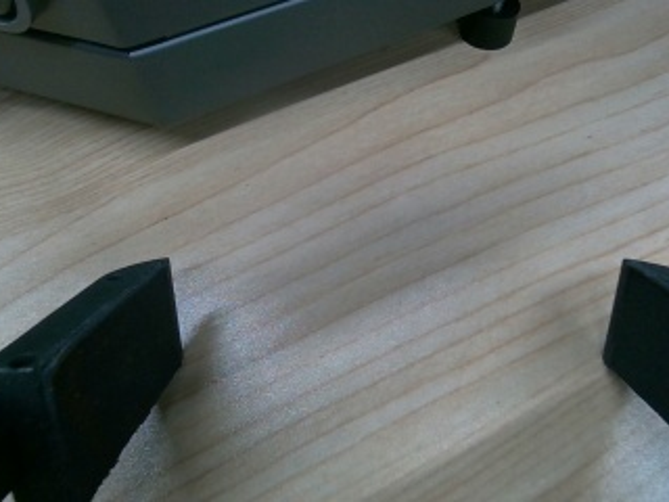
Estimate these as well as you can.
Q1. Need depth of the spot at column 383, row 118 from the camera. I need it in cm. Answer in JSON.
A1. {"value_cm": 17.2}

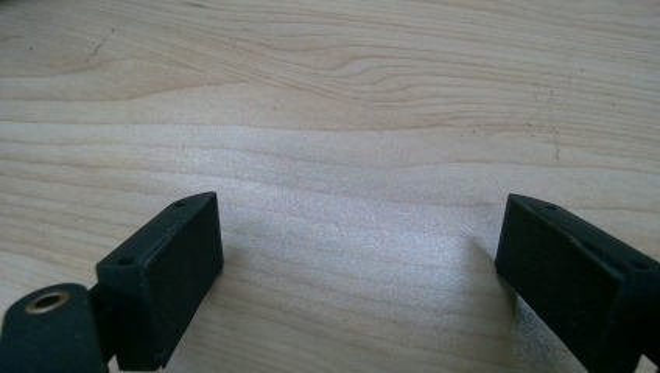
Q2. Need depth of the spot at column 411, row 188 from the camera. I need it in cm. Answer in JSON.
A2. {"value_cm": 15.0}

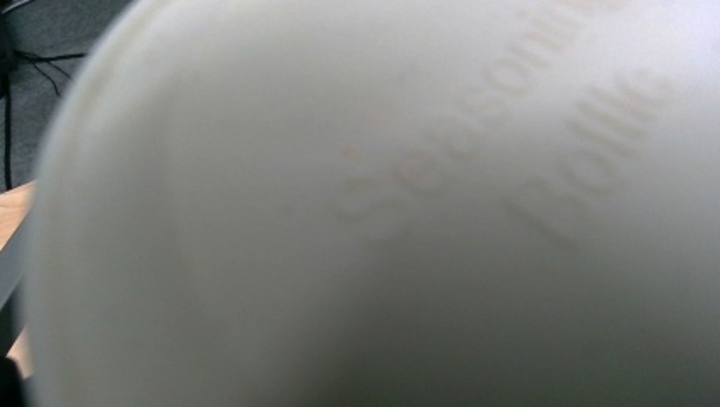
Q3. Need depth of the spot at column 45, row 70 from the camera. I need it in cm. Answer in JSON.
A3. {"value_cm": 156.5}

